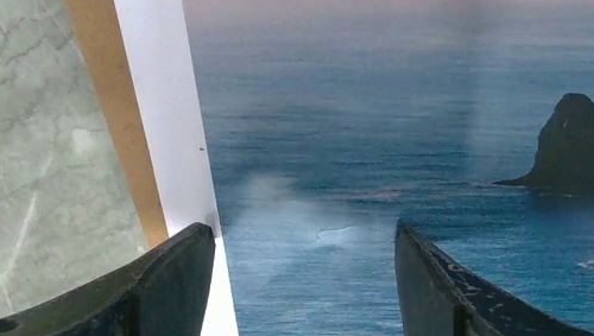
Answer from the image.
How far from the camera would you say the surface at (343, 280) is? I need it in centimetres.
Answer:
Its depth is about 16.0 centimetres.
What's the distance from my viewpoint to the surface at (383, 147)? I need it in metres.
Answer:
About 0.138 metres.
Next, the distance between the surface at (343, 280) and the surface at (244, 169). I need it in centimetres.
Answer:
Looks like 4.8 centimetres.
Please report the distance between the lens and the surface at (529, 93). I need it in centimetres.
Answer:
Roughly 12.5 centimetres.
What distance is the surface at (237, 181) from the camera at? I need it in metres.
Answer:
The depth is 0.148 metres.
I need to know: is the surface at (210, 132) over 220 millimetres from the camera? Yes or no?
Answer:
No.
